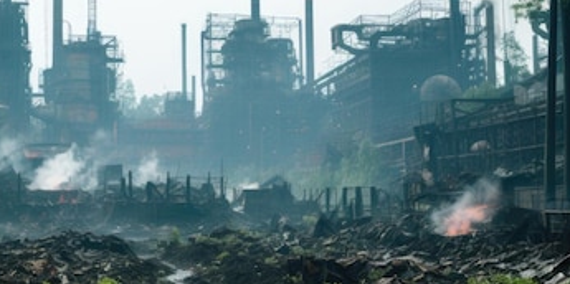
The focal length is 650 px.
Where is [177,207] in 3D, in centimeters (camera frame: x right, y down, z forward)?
(-687, 417, 4106)

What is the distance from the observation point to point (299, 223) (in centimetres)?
4024

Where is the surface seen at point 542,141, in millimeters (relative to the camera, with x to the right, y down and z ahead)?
(12016, -28, 32199)

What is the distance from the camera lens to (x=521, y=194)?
89.7 feet

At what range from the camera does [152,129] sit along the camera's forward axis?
68667mm

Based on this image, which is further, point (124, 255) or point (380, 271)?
point (124, 255)

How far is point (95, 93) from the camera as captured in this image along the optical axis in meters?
65.6

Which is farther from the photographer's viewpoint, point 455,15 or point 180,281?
point 455,15

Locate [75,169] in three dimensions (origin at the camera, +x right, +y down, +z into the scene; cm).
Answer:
(-1935, 251, 5831)

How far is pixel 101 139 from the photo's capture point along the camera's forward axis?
65.2 metres

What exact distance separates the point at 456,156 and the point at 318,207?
33.7ft

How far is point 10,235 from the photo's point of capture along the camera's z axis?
34629 mm

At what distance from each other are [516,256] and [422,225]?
9.14 metres

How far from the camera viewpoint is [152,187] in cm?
4253

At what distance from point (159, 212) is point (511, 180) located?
21.7m

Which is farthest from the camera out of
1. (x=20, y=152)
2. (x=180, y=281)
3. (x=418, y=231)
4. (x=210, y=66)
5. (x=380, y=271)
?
(x=210, y=66)

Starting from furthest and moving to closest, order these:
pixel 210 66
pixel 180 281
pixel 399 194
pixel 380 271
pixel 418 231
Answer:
pixel 210 66
pixel 399 194
pixel 418 231
pixel 180 281
pixel 380 271

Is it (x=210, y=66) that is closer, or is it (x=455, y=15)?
(x=455, y=15)

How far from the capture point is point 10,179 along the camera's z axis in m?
47.1

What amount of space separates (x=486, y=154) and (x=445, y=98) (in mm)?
18360

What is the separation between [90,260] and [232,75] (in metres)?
50.4

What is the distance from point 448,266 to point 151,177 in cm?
5066

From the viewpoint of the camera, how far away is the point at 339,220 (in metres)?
31.9
